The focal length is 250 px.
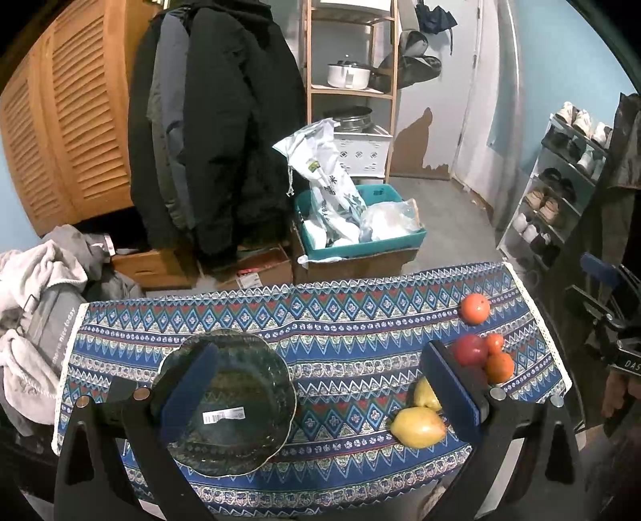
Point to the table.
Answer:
(361,321)

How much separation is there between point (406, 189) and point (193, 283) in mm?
1455

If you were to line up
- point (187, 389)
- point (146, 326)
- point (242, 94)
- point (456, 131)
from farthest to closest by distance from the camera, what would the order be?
point (456, 131) > point (242, 94) > point (146, 326) > point (187, 389)

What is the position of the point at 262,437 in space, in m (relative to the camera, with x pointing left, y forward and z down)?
(0.084, 0.298, 0.250)

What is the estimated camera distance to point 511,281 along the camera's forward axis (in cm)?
50.0

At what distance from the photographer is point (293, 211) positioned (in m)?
0.712

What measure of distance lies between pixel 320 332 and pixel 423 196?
1.471 meters

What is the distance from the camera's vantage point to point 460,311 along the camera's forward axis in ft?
1.554

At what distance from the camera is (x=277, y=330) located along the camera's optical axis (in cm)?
42.8

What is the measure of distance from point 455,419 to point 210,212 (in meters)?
0.619

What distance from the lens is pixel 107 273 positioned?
70.1 cm

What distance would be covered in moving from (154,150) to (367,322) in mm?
625

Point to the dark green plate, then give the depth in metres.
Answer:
[228, 437], 0.296 metres

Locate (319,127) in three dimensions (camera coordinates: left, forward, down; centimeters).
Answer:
(-0.1, 58.0, -38.3)

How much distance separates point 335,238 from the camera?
2.272ft

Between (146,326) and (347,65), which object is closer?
(146,326)

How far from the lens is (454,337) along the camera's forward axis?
436mm

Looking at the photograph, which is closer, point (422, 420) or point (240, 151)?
point (422, 420)

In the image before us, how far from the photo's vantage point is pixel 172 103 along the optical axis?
0.389 m
